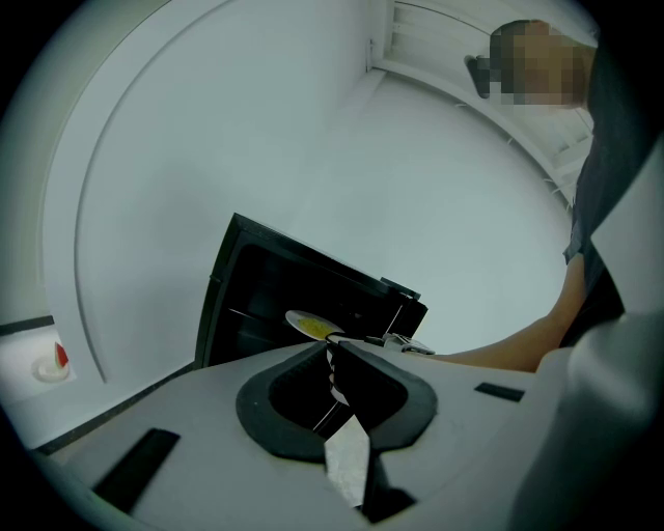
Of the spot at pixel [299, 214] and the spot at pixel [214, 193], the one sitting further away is the spot at pixel [299, 214].
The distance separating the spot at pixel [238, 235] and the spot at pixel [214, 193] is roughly 46.0 cm.
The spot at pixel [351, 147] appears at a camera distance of 92.7 cm.
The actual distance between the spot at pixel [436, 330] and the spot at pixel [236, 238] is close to 118.8 cm.
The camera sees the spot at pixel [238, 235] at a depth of 21.9 cm.
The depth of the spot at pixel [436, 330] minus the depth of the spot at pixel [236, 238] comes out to 68.0 cm.
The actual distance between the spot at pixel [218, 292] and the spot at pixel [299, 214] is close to 85.1 cm.
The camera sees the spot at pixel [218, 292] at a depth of 22.5 cm.
